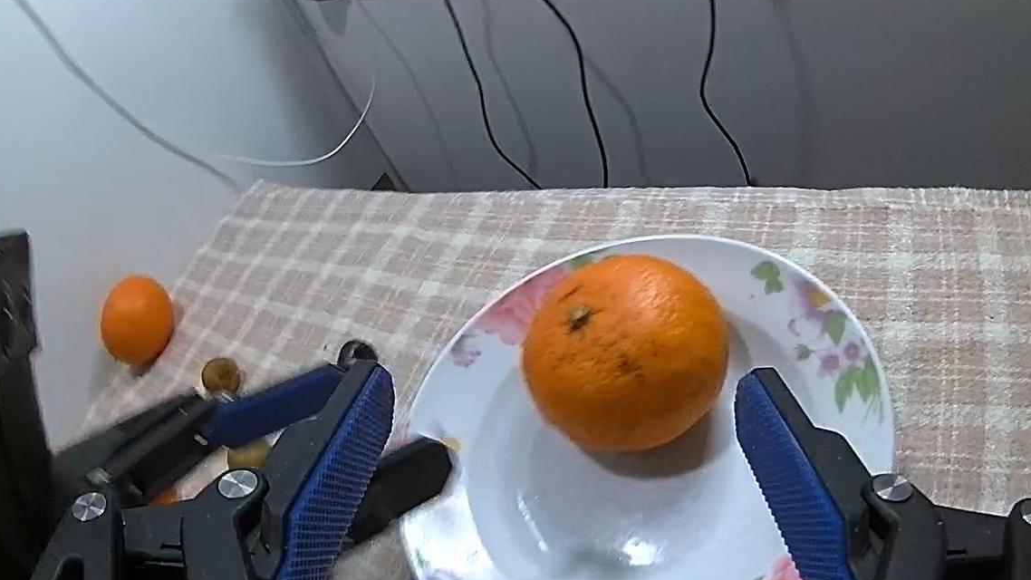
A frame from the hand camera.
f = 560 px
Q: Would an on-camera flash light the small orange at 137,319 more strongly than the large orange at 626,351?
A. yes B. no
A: B
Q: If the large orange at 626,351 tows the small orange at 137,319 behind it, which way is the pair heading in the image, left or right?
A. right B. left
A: A
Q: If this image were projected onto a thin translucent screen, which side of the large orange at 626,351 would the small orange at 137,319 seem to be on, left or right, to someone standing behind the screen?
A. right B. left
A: A
